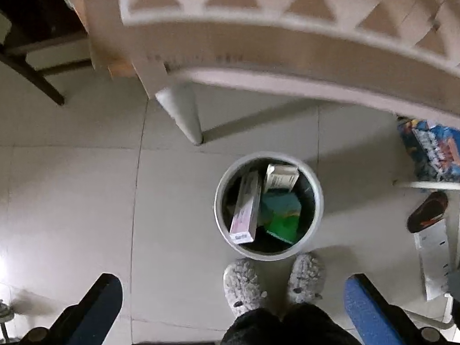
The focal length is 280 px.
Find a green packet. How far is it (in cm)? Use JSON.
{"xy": [282, 223], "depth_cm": 60.6}
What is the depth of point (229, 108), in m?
0.88
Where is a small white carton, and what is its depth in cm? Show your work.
Position in the image: (281, 177)
Opposite edges: (265, 177), (297, 178)
Size in pixels = √((297 − 265)² + (178 − 177)²) = 32 px
Actual size ≈ 7.3 cm
Depth = focal length × actual size ÷ size in pixels = 280 × 7.3 ÷ 32 = 63.9 cm
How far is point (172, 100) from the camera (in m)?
0.41
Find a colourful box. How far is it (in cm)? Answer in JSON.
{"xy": [437, 151], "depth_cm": 70.0}
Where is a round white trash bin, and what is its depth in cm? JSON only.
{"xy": [225, 223], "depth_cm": 59.7}
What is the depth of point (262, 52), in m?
0.18
